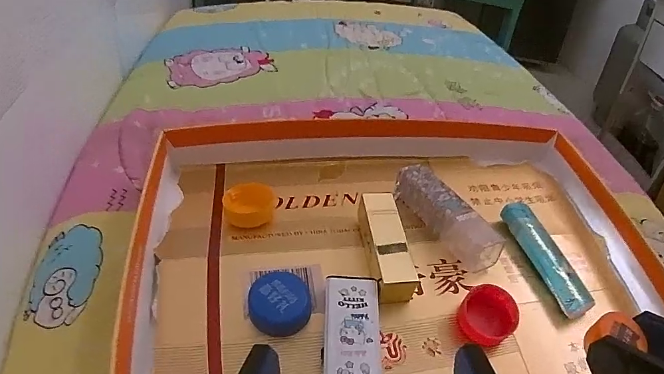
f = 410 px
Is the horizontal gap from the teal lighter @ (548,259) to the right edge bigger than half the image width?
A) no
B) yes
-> A) no
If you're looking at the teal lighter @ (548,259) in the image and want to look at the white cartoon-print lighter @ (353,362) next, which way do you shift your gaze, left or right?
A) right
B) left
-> B) left
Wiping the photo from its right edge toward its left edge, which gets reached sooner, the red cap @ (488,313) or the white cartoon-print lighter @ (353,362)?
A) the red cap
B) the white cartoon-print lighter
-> A) the red cap
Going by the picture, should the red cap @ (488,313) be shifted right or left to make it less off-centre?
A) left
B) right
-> A) left
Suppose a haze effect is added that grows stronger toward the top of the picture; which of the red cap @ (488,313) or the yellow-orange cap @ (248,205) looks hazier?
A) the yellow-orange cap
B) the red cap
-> A) the yellow-orange cap
